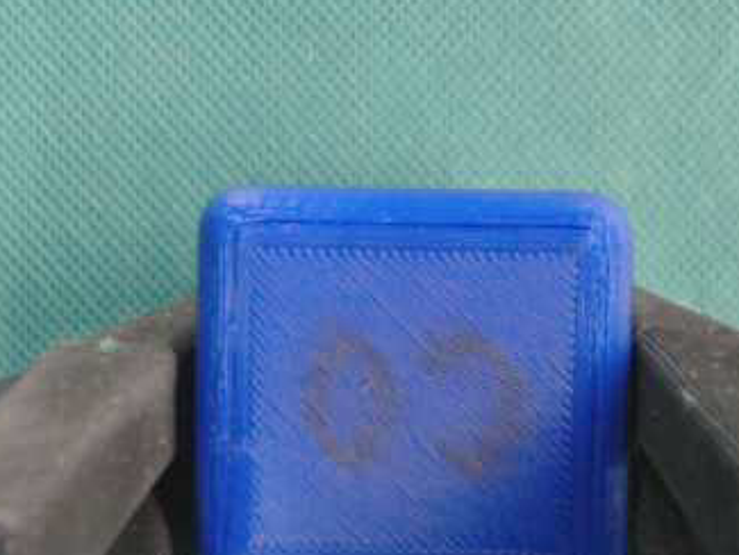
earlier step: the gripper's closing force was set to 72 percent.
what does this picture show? a blue square-looking plastic piece with faint dark markings sits between dark gripper fingers, in front of a green textured surface.
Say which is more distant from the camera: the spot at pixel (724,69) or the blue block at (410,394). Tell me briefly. Probably the spot at pixel (724,69).
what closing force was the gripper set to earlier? 72 percent
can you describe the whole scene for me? a bright blue block with rounded corners and a finely lined face fills the lower middle of the view, with two faint brownish curved marks on it. dark grey gripper fingers are on either side of it. behind everything is a green surface with a small woven or dotted texture.
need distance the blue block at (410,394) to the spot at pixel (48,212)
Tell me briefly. That's roughly 72 mm.
